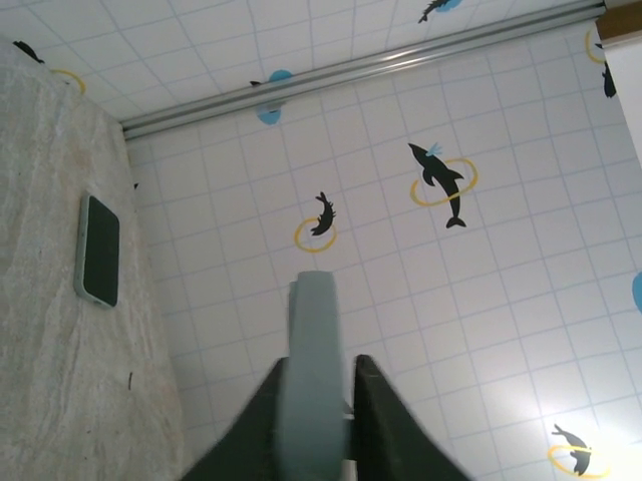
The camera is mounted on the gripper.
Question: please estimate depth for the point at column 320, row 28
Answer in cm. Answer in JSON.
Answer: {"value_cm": 63.3}

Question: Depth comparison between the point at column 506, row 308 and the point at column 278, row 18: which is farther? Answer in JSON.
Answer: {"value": "point at column 506, row 308"}

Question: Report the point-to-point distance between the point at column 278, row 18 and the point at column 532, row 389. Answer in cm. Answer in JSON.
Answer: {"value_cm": 77.6}

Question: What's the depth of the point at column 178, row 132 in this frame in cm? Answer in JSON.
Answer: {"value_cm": 77.6}

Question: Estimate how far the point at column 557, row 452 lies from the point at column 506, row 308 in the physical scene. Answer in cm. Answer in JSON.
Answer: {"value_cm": 27.8}

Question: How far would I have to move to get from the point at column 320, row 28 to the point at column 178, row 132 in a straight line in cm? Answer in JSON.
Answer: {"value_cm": 34.2}

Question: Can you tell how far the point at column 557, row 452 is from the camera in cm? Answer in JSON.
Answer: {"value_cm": 71.8}

